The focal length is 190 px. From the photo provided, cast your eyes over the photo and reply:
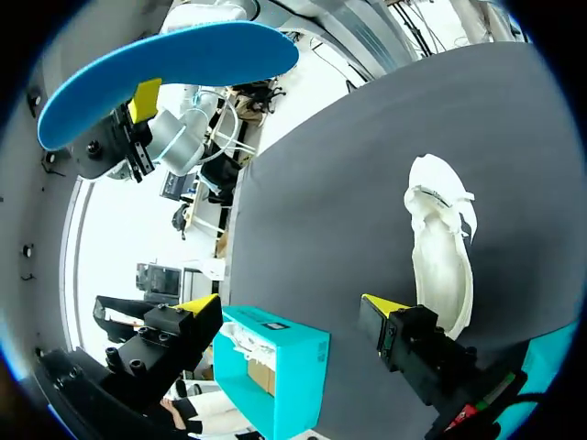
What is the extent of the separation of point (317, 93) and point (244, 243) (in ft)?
7.167

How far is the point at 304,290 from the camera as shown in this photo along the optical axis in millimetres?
463

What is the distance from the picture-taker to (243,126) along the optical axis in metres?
3.717

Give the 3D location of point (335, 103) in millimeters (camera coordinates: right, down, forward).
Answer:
(139, -391, 524)

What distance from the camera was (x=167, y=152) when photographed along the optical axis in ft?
0.942

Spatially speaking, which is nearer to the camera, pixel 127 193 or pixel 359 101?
pixel 359 101

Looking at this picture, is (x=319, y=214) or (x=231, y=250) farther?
(x=231, y=250)

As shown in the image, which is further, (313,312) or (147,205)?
(147,205)

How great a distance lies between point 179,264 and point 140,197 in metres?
1.223

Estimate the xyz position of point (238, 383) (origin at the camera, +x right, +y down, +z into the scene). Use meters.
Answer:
(-0.184, 0.552, 0.485)

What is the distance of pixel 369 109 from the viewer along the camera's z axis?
0.415m

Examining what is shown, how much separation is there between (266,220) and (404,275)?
49.7 centimetres

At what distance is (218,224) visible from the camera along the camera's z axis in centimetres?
307.8

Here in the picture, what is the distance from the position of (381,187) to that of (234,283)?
684 mm

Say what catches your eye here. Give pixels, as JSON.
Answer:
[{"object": "shoe", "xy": [440, 252]}]

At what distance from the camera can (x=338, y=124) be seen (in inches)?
19.42

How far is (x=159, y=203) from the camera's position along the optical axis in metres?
2.497

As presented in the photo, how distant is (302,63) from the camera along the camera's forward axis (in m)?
2.654
